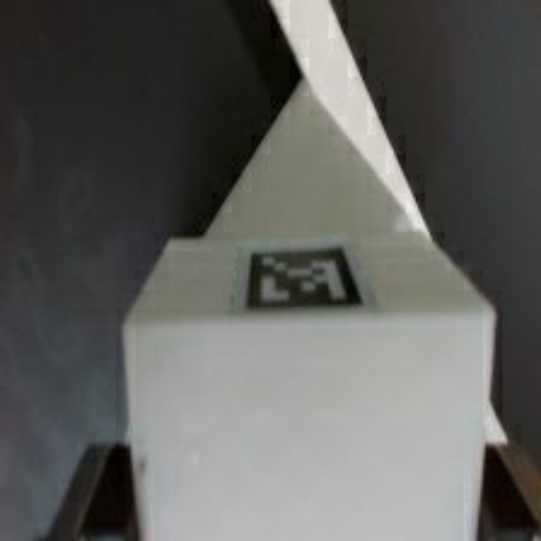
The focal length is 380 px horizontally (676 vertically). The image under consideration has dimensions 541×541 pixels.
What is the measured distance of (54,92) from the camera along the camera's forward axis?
214 mm

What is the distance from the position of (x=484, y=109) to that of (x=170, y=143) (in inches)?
7.26

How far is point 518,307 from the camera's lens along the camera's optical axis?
9.86 inches

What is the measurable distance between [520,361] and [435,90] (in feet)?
0.404

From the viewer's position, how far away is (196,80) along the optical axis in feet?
0.707

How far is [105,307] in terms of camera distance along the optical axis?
238 mm

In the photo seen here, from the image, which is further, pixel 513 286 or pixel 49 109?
pixel 513 286

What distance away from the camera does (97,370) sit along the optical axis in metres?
0.246

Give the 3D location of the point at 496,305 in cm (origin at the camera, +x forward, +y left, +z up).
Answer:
(24.9, -14.4, -1.4)

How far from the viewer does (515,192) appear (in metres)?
0.236

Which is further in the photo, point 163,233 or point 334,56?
point 163,233

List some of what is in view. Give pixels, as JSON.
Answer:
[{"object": "block", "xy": [303, 387]}]

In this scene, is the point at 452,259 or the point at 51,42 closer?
the point at 51,42

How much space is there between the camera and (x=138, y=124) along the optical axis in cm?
21.9

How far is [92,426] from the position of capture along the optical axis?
0.253 meters

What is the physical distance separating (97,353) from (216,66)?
12.7 centimetres

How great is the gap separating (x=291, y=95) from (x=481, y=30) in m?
0.110

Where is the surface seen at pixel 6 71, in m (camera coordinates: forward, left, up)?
(0.210, 0.148, 0.061)
